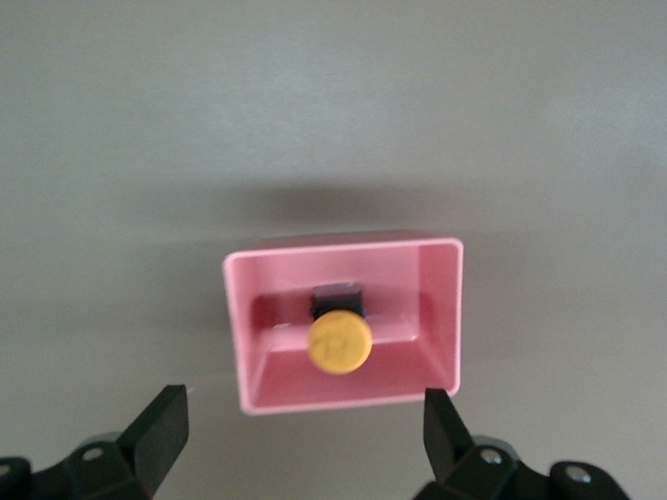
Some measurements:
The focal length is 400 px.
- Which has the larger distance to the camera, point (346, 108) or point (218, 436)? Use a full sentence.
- Of the pair point (346, 108) and point (218, 436), the one farther out is point (218, 436).
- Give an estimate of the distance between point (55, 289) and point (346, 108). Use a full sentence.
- Point (55, 289) and point (346, 108) are 25.5 cm apart.
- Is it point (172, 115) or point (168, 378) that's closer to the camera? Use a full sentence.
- Of point (172, 115) and point (168, 378), the one in front from the camera's view is point (172, 115).
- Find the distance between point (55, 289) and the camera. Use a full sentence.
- The distance between the lens and point (55, 289) is 30.1 cm.
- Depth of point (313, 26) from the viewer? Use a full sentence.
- Point (313, 26) is at a depth of 27.6 cm.
